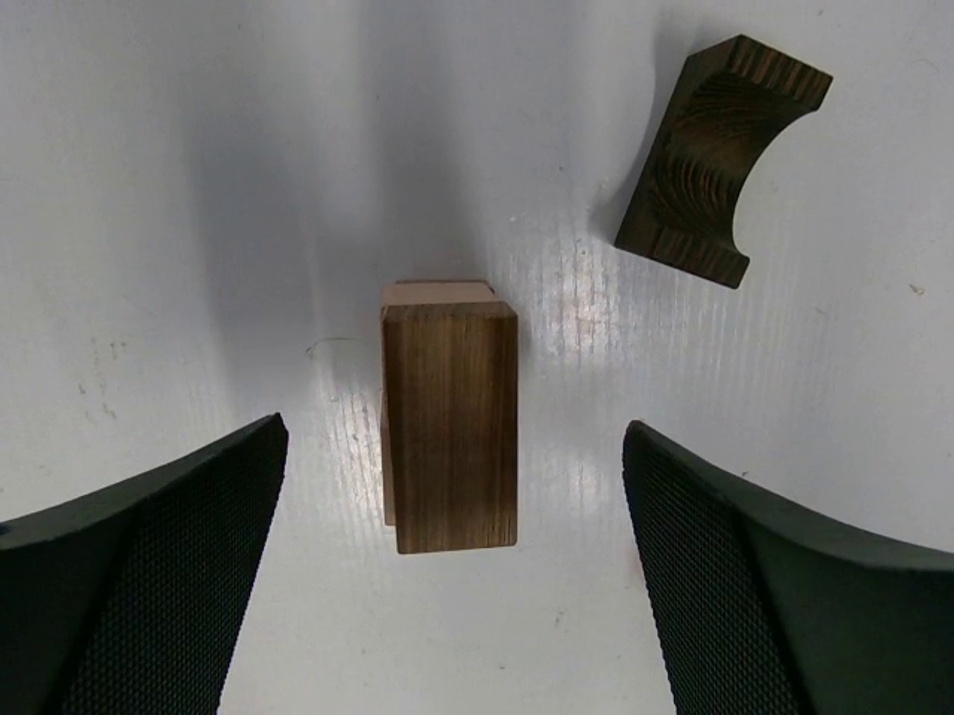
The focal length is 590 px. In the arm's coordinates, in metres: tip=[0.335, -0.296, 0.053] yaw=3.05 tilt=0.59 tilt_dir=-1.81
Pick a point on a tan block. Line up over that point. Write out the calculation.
Tan block: at (433, 292)
Spot straight below the gripper: (451, 430)
Error right in the picture ≈ -0.004 m
Error up in the picture ≈ 0.032 m
Picture right, in the arm's axes = (cos(yaw), sin(yaw)) = (cos(3.05), sin(3.05)) = (-0.996, 0.091)
Picture up, in the arm's axes = (-sin(yaw), cos(yaw)) = (-0.091, -0.996)
Move = error right × picture right + error up × picture up = -0.004 × (-0.996, 0.091) + 0.032 × (-0.091, -0.996) = (0.001, -0.032) m
Goal = tip + move = (0.335, -0.296) + (0.001, -0.032) = (0.336, -0.328) m
Length of the move = √(0.001² + (-0.032)²) = 0.032 m
Lined up to begin with (within 0.02 m)? 0.032 ≥ 0.02, so no
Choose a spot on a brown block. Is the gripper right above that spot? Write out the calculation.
Brown block: at (450, 447)
Spot straight below the gripper: (451, 430)
Error right in the picture ≈ -0.001 m
Error up in the picture ≈ 0.001 m
Picture right, in the arm's axes = (cos(yaw), sin(yaw)) = (cos(3.05), sin(3.05)) = (-0.996, 0.091)
Picture up, in the arm's axes = (-sin(yaw), cos(yaw)) = (-0.091, -0.996)
Move = error right × picture right + error up × picture up = -0.001 × (-0.996, 0.091) + 0.001 × (-0.091, -0.996) = (0.001, -0.001) m
Goal = tip + move = (0.335, -0.296) + (0.001, -0.001) = (0.336, -0.297) m
Length of the move = √(0.001² + (-0.001)²) = 0.001 m
Lined up (within 0.02 m)? 0.001 < 0.02, so yes
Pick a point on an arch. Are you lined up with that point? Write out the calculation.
Arch: at (693, 148)
Spot straight below the gripper: (451, 430)
Error right in the picture ≈ 0.071 m
Error up in the picture ≈ 0.071 m
Picture right, in the arm's axes = (cos(yaw), sin(yaw)) = (cos(3.05), sin(3.05)) = (-0.996, 0.091)
Picture up, in the arm's axes = (-sin(yaw), cos(yaw)) = (-0.091, -0.996)
Move = error right × picture right + error up × picture up = 0.071 × (-0.996, 0.091) + 0.071 × (-0.091, -0.996) = (-0.077, -0.064) m
Goal = tip + move = (0.335, -0.296) + (-0.077, -0.064) = (0.258, -0.360) m
Length of the move = √((-0.077)² + (-0.064)²) = 0.100 m
Lined up (within 0.02 m)? 0.100 ≥ 0.02, so no
